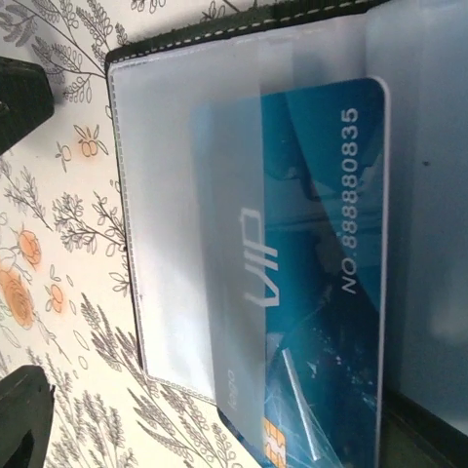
Operator: I want to know the distance between the gripper fingertips and the blue VIP card. A rough figure will do. Tell me briefly.
Robot: 6 centimeters.
